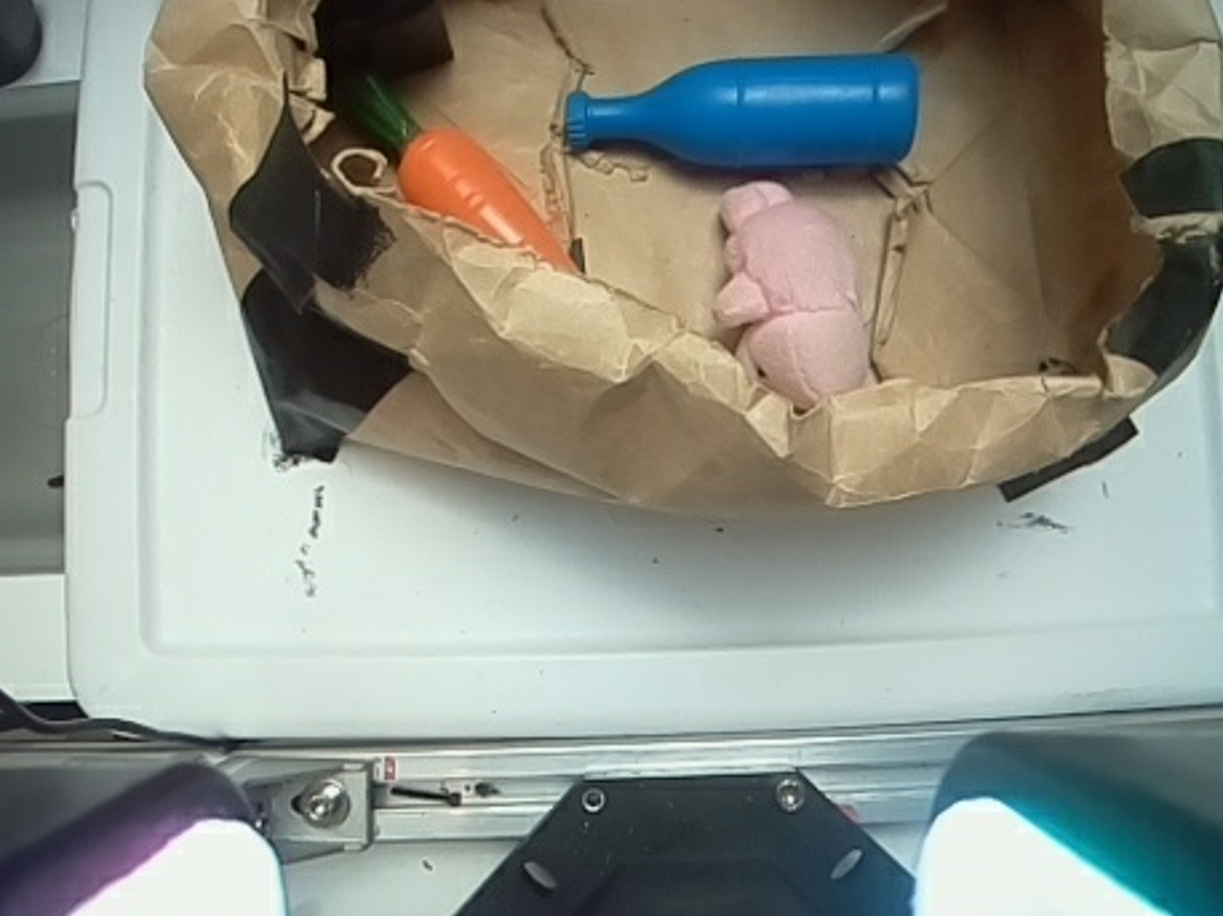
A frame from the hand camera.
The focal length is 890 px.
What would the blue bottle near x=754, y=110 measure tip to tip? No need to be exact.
11 centimetres
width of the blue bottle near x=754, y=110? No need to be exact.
3 centimetres
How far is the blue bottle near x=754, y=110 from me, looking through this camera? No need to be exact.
28 centimetres
